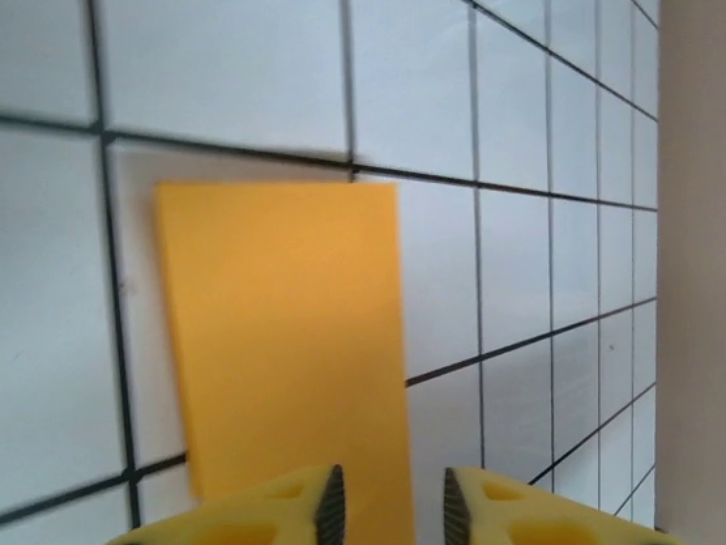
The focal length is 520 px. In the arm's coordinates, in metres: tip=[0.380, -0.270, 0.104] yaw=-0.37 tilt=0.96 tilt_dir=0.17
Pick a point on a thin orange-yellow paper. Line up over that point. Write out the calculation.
Thin orange-yellow paper: pixel (282, 272)
Going straight down, the gripper lands at: (145, 407)
Offset right in the picture ≈ 0.052 m
Offset up in the picture ≈ 0.041 m
Picture right, in the arm's axes = (cos(yaw), sin(yaw)) = (cos(-0.37), sin(-0.37)) = (0.932, -0.362)
Picture up, in the arm's axes = (-sin(yaw), cos(yaw)) = (0.362, 0.932)
Move = offset right × picture right + offset up × picture up = 0.052 × (0.932, -0.362) + 0.041 × (0.362, 0.932) = (0.063, 0.019) m
New position = tip + move = (0.380, -0.270) + (0.063, 0.019) = (0.443, -0.251) m
Distance to move = √(0.063² + 0.019²) = 0.066 m
Lined up before moving (within 0.02 m)? 0.066 ≥ 0.02, so no
